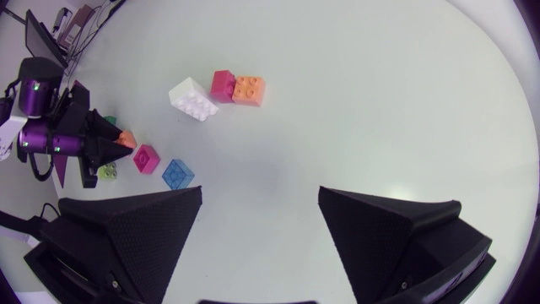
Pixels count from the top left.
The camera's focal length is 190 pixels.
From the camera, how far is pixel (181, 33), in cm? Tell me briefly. In this image, the depth of pixel (181, 33) is roughly 29.7 centimetres.
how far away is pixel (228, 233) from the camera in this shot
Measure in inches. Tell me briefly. The distance between the lens and pixel (228, 233) is 8.2 inches.
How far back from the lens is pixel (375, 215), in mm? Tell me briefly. Relative to the camera, pixel (375, 215) sits at a depth of 60 millimetres.
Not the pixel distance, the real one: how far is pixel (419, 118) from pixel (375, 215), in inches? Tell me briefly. Between pixel (419, 118) and pixel (375, 215), the distance is 7.8 inches.
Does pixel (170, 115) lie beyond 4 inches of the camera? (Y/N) Y
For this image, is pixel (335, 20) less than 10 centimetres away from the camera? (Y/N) N
